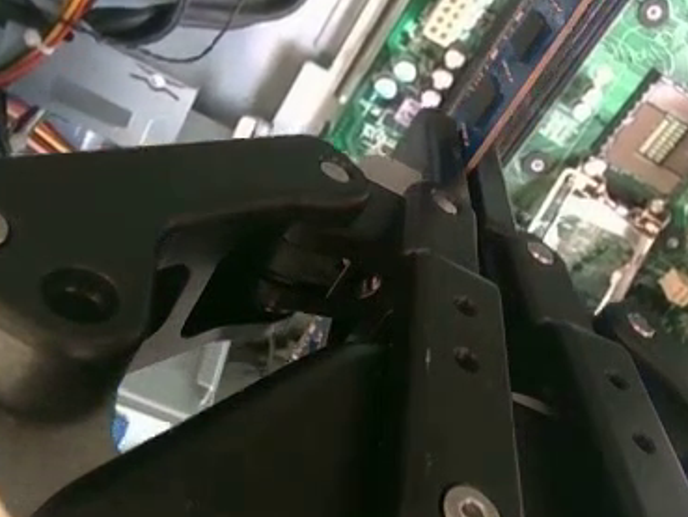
Identify whichever of point <241, 99> and point <110, 260> lies farther from the camera. Format: JSON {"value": "point <241, 99>"}
Identify whichever of point <254, 400> and point <321, 90> lies farther from the camera. Format: JSON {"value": "point <321, 90>"}
Identify whichever of point <485, 301> and point <435, 211> lies farther from the camera. Format: JSON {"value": "point <435, 211>"}
Quick one: depth of point <69, 202> in m? Format: JSON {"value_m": 0.082}
Kindly provide the distance between point <435, 211> and point <254, 400>. Use m. Format: JSON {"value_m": 0.051}
Point <321, 90> is how far from point <485, 301> in m? Format: JSON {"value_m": 0.211}
Between point <241, 99> and point <69, 202>, how far is it in m? Format: JSON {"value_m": 0.231}
